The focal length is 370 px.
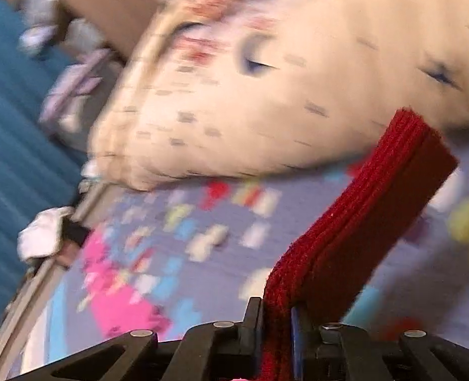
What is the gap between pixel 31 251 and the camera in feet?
5.769

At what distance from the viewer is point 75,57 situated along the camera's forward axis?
95.78 inches

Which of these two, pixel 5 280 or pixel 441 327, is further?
pixel 5 280

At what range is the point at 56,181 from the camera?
7.616 ft

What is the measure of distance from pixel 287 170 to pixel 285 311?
1.124 feet

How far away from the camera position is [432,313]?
200mm

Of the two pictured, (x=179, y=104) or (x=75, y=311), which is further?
(x=75, y=311)

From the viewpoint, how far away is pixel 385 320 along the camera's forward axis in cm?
22.6

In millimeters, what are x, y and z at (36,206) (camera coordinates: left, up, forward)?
(1314, -85, 2254)

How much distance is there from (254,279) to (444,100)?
0.258m

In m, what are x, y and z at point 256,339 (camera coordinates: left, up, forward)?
(-0.005, -0.040, 0.096)

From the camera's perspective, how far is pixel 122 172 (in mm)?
1093

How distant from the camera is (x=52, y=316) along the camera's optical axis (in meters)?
1.077

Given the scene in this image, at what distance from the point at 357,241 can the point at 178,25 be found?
3.028 ft

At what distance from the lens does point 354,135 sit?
328mm

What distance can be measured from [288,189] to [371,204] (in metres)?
0.334

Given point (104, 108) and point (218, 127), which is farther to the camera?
point (104, 108)
